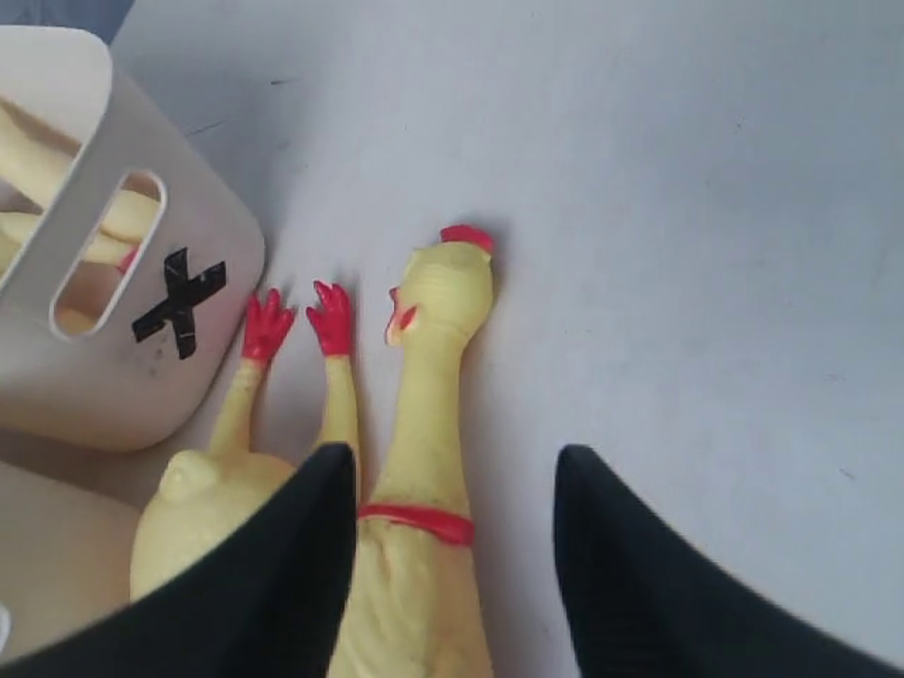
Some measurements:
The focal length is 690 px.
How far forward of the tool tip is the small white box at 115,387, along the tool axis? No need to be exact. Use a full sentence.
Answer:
The forward distance from the fingertips along the gripper's axis to the small white box at 115,387 is 186 mm.
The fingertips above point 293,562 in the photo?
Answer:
Yes.
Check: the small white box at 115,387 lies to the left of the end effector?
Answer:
yes
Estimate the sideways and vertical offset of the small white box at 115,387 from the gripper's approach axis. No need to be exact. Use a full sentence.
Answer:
The sideways and vertical offset from the gripper's axis to the small white box at 115,387 is 155 mm left and 75 mm down.
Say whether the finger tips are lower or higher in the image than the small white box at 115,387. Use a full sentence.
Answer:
In the image, the finger tips appear lower than the small white box at 115,387.
